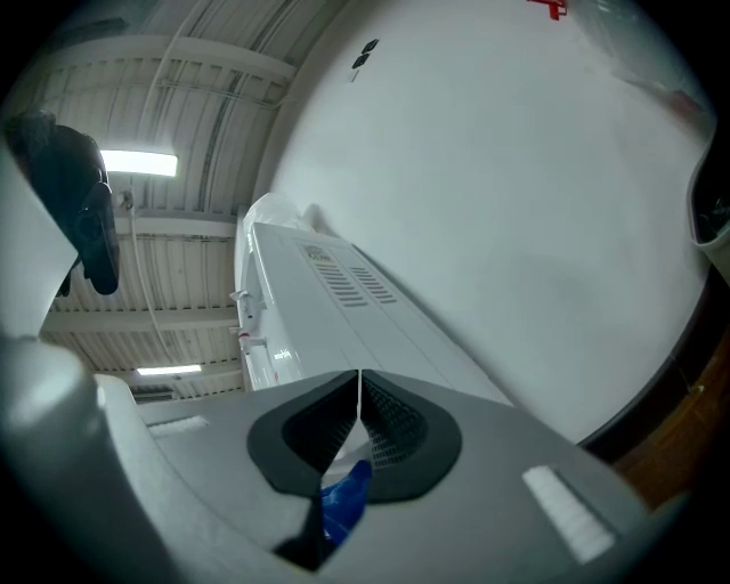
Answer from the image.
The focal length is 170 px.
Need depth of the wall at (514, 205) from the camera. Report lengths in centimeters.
It's about 22.0 cm away.
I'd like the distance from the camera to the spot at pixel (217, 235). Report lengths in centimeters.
Looks like 158.3 cm.
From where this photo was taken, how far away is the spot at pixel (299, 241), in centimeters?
I'd estimate 34.6 cm.
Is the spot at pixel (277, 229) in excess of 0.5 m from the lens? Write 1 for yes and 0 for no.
0
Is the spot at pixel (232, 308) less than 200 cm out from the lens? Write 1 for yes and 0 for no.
0
